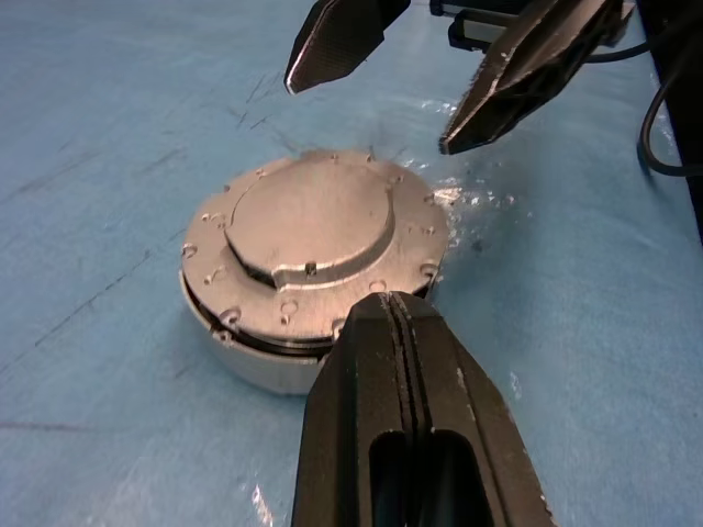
pixel <134, 441> camera distance (m) = 0.138
viewer distance to pixel <186, 473> (m) = 0.133
distance camera to pixel <674, 282> (m) = 0.191
